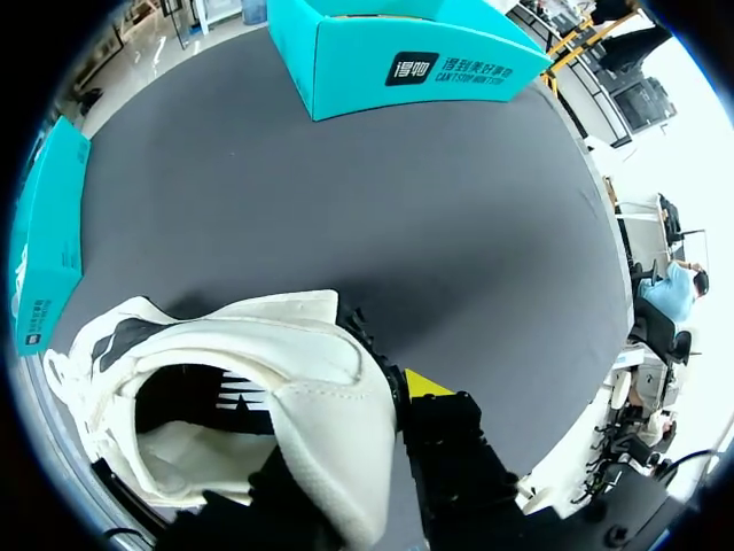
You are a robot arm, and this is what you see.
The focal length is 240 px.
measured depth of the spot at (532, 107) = 0.337 meters.
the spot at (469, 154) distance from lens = 0.277 meters.
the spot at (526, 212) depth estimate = 0.298 meters.
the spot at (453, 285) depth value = 0.260 meters.
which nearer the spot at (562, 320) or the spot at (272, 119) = The spot at (272, 119).
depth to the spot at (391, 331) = 0.239 meters.
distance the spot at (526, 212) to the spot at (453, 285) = 0.172 meters.
